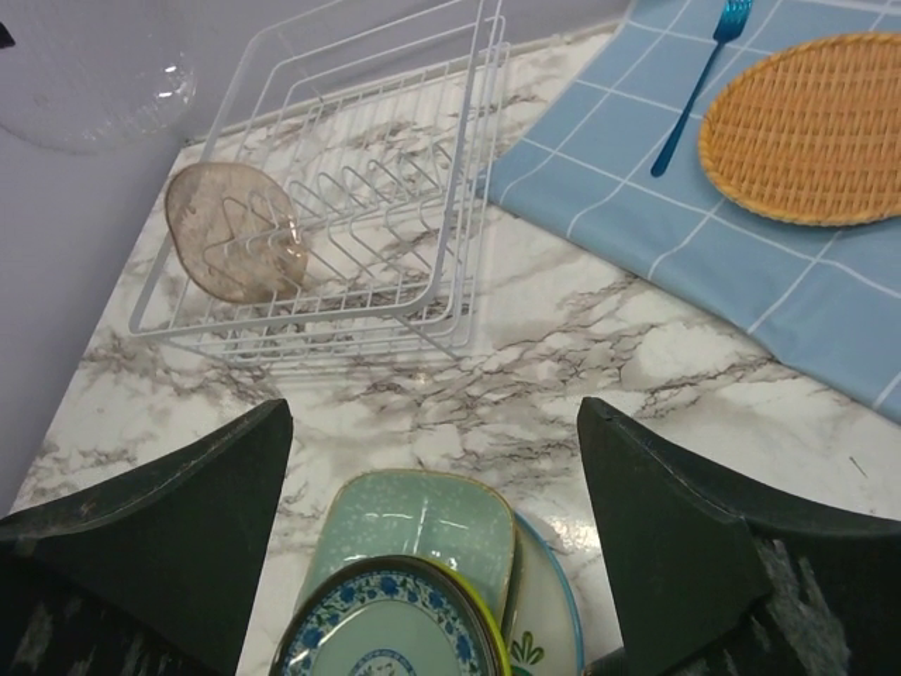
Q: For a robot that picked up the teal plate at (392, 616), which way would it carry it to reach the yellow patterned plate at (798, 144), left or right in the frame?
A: right
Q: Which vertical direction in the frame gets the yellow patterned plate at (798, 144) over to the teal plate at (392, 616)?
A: down
